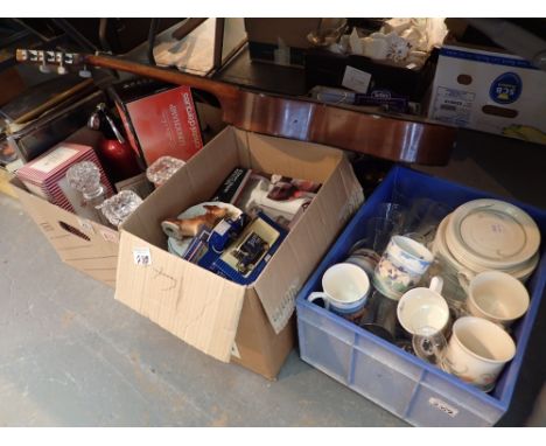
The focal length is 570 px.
Judging by eye, the red box @ (55,175) is 4.3ft from the camera.
Judging by eye, the ceramic dish @ (473,267) is 3.7ft from the camera.
Judging by eye, the spot at (8,298) is 4.9ft from the camera.
Judging by eye, the spot at (137,224) is 3.9ft from the camera.
Judging by eye, the spot at (148,140) is 4.6ft from the camera.
